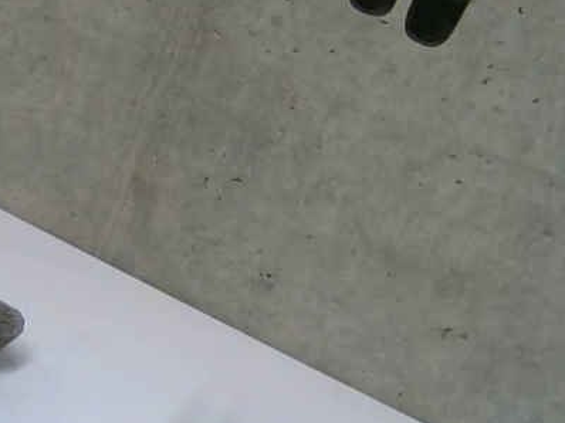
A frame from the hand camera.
Report the depth value at the spot at 358,111. (in mm) -> About 623 millimetres
What's the distance to the spot at 188,176 from the camera position? (in mm) -> About 668 millimetres
Estimate the distance from the camera to the spot at 464,129. (in mm) -> About 610 millimetres
How far away from the viewer does the spot at 127,14 sit? (in mm) -> About 646 millimetres
